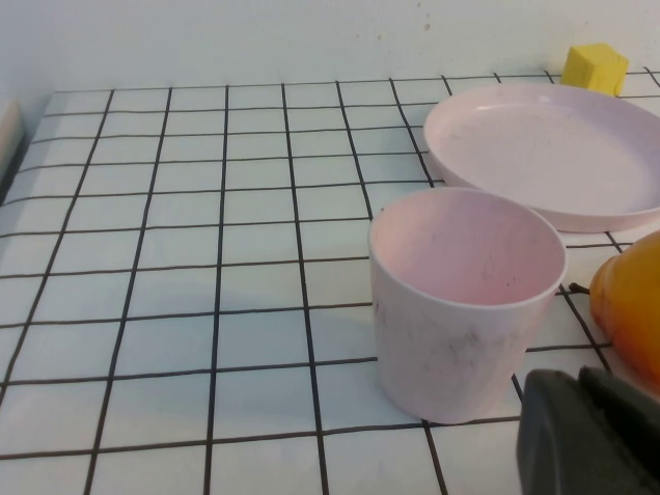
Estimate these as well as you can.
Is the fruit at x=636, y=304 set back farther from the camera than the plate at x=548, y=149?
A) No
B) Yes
A
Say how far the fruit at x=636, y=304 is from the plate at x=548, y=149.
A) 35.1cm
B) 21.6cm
B
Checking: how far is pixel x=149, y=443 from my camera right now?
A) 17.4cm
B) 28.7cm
B
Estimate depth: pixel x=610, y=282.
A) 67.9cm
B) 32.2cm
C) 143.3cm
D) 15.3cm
B
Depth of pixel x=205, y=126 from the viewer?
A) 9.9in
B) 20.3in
B
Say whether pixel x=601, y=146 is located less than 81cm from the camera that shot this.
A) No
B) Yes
B
